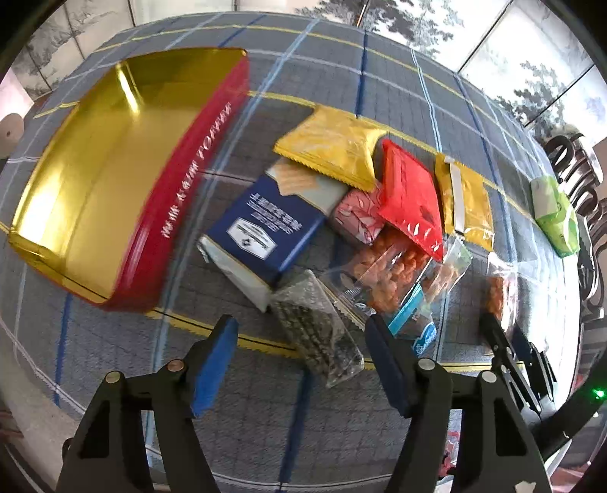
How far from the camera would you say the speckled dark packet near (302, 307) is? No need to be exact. approximately 12 centimetres
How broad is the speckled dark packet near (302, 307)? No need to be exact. approximately 3 centimetres
